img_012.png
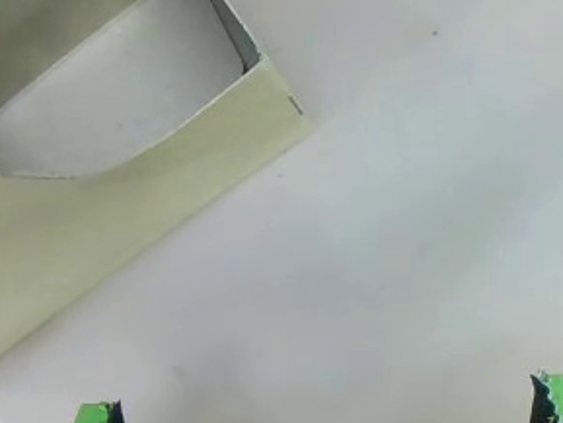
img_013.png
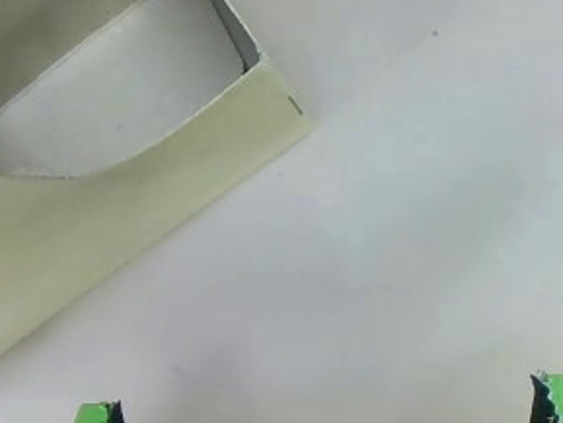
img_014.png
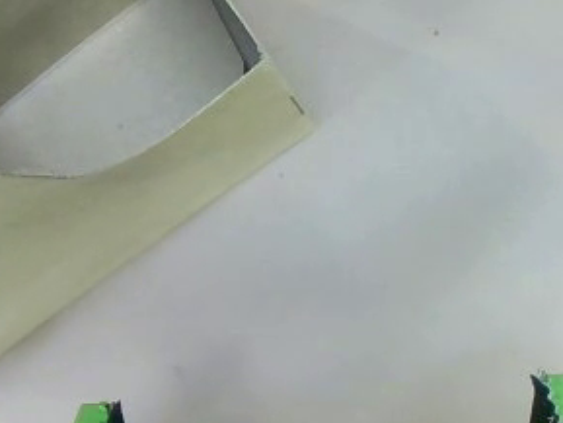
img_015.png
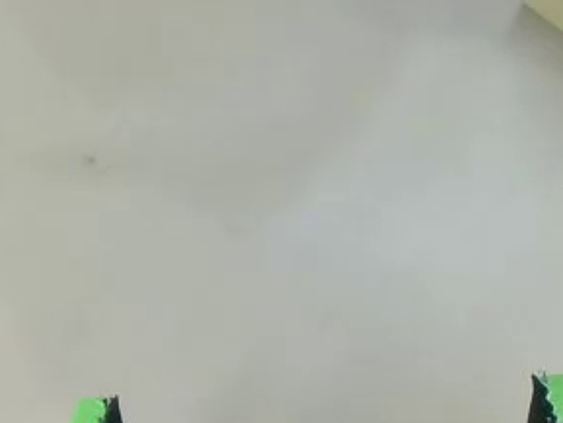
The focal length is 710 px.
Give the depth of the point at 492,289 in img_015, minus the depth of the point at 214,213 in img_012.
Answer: 10.2 cm.
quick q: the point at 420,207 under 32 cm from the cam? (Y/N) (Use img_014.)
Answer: Y.
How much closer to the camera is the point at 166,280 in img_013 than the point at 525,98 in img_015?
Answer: 11.2 cm.
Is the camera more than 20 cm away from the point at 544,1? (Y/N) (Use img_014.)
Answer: Y.
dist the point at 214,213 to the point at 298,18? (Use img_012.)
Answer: Roughly 7.8 cm.
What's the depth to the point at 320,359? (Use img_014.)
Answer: Roughly 24.2 cm.
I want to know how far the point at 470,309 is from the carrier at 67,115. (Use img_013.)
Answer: Roughly 16.8 cm.
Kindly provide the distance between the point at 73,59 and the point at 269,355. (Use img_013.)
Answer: Roughly 13.8 cm.
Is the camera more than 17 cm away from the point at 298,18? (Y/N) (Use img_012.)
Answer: Y.
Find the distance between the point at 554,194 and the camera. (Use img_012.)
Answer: Roughly 23.3 cm.
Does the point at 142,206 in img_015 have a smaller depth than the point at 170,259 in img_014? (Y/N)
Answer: N.
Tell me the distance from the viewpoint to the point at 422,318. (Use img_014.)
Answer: Roughly 23.7 cm.
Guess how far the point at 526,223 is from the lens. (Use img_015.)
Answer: Roughly 35.8 cm.
